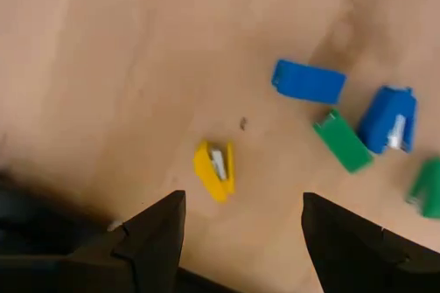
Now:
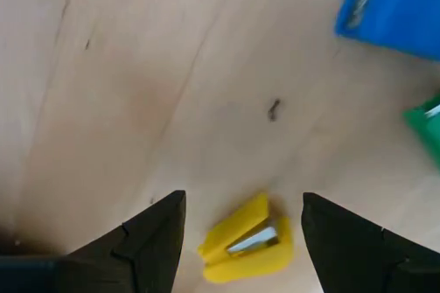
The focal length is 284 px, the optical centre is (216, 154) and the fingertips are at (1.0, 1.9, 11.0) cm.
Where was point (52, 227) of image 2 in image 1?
[112, 199]
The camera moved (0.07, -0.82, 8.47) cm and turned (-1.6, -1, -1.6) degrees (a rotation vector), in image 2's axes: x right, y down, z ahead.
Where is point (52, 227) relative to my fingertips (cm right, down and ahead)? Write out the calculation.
In image 1: (112, 199)
Lens distortion: small
Corrected for the turn = (112, 199) rotated by (1.6, 1, 1.6) degrees = (117, 188)
Disparity in x = 117 − 52 = 65 px
Pixels from centre = 117 − 216 = -99 px
Depth = (focal length × move right − pixels from centre × move ahead) / disparity = (284 × 0.07 − (-99) × 8.47) / 65 = (19.88 − (-838.53)) / 65 = 858.41 / 65 = 13.2 cm
Right of the camera = (x − centre x) × depth / focal length = (52 − 216) × 13.2 / 284 = -7.6 cm
Down from the camera = (y − centre y) × depth / focal length = (227 − 154) × 13.2 / 284 = 3.4 cm
From the fingertips = (right, down, depth) − fingertips = (-7.6, 3.4, 13.2) − (1.0, 1.9, 11.0) = (-8.6, 1.5, 2.2) cm
Between the fingers? no
